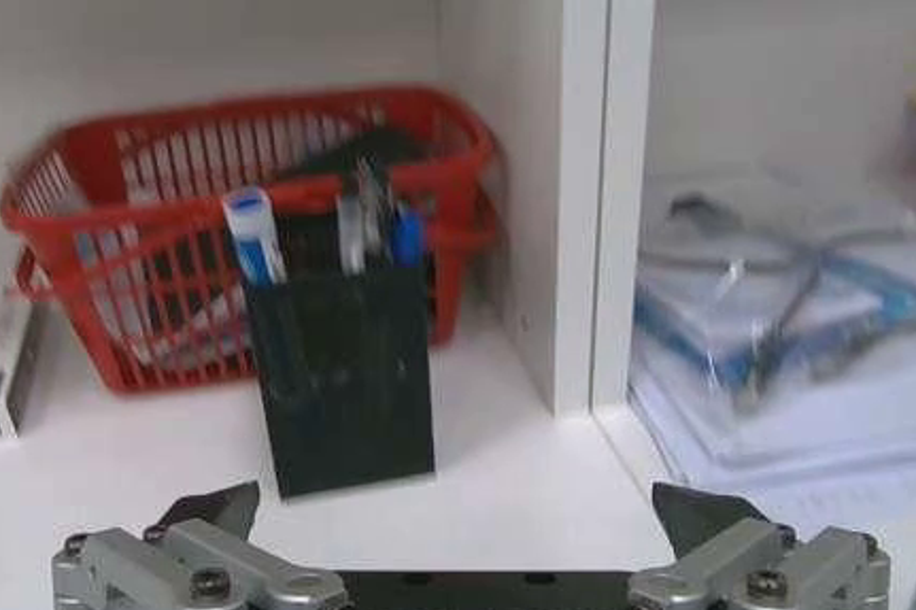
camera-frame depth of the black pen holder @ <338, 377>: 34.5cm
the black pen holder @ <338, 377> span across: 6.9cm
